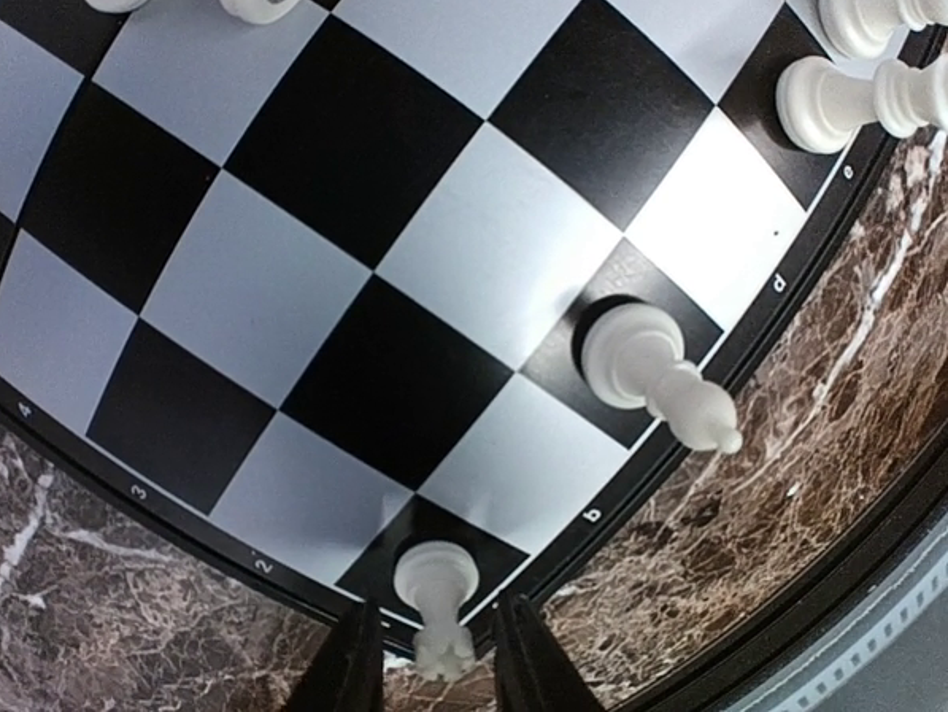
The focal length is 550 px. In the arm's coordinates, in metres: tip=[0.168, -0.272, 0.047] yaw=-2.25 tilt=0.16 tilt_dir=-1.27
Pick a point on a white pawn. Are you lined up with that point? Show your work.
White pawn: pixel (635, 366)
Where the gripper would land: (439, 622)
Error right in the image ≈ 0.034 m
Error up in the image ≈ 0.047 m
Image right, in the arm's axes = (cos(yaw), sin(yaw)) = (cos(-2.25), sin(-2.25)) = (-0.628, -0.778)
Image up, in the arm's axes = (-sin(yaw), cos(yaw)) = (0.778, -0.628)
Move = error right · image right + error up · image up = 0.034 · (-0.628, -0.778) + 0.047 · (0.778, -0.628) = (0.015, -0.056) m
Goal = tip + move = (0.168, -0.272) + (0.015, -0.056) = (0.183, -0.328) m
Length of the move = √(0.015² + (-0.056)²) = 0.058 m
Lined up (within 0.02 m)? 0.058 ≥ 0.02, so no
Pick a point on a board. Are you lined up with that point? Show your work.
Board: pixel (275, 274)
Where the gripper would land: (439, 622)
Error right in the image ≈ -0.025 m
Error up in the image ≈ 0.062 m
Image right, in the arm's axes = (cos(yaw), sin(yaw)) = (cos(-2.25), sin(-2.25)) = (-0.628, -0.778)
Image up, in the arm's axes = (-sin(yaw), cos(yaw)) = (0.778, -0.628)
Move = error right · image right + error up · image up = -0.025 · (-0.628, -0.778) + 0.062 · (0.778, -0.628) = (0.064, -0.019) m
Goal = tip + move = (0.168, -0.272) + (0.064, -0.019) = (0.232, -0.291) m
Length of the move = √(0.064² + (-0.019)²) = 0.067 m
Lined up (within 0.02 m)? 0.067 ≥ 0.02, so no
